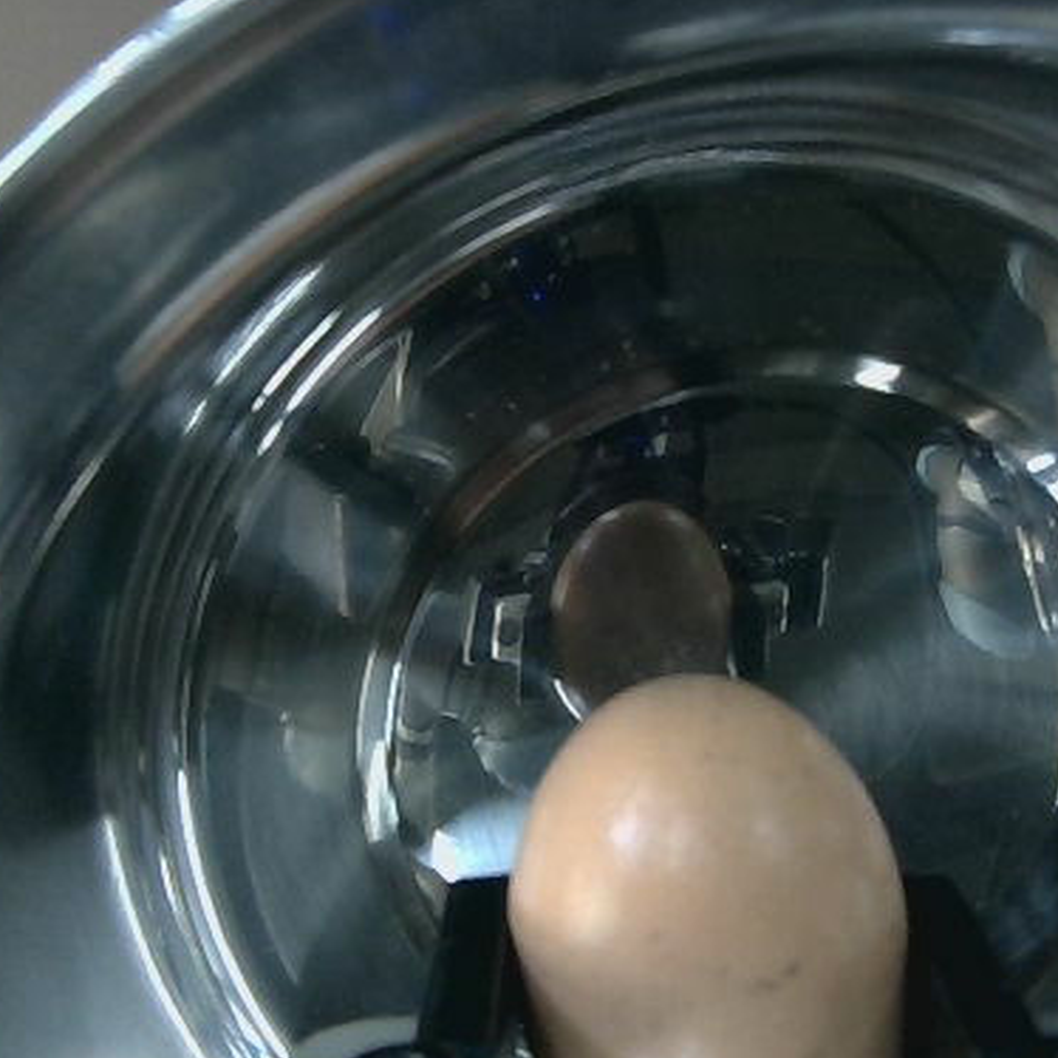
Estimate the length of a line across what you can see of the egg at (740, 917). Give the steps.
Real size ~ 4.1 cm
Edge pixels: (510, 917), (903, 917)
Apparent size = 903 - 510 = 393 px
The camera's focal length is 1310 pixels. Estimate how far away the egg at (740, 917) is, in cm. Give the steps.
Depth = focal length * real size / apparent size = 1310 * 4.1 / 393 = 13.7 cm
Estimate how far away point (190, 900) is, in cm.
19.0
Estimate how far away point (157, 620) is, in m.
0.173
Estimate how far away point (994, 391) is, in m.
0.202
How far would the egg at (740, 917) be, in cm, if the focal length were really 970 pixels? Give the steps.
Depth = focal length * real size / apparent size = 970 * 4.1 / 393 = 10.1 cm
